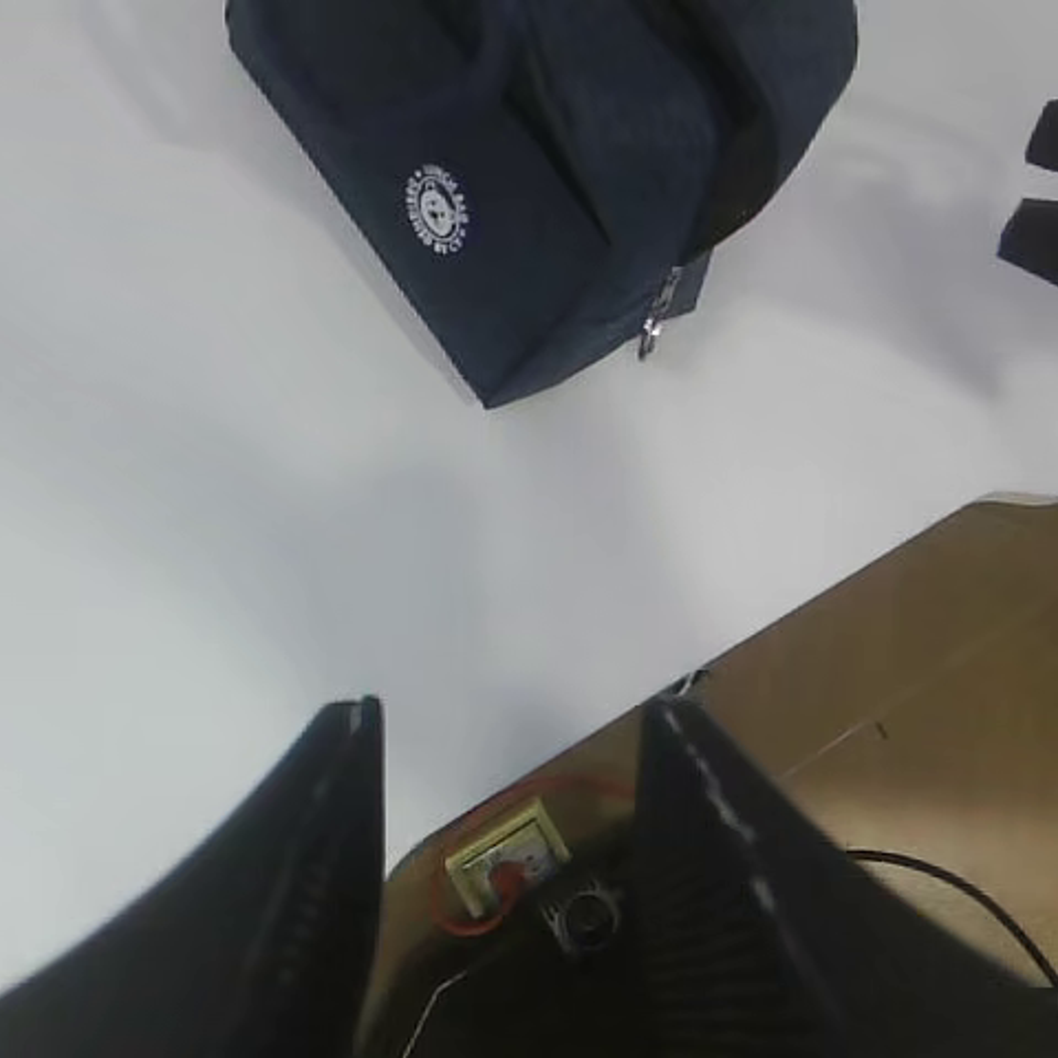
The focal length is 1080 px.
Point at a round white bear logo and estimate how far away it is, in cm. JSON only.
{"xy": [437, 210], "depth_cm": 42.8}
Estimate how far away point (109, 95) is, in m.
0.50
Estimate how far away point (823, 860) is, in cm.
8.5
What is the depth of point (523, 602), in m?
0.47
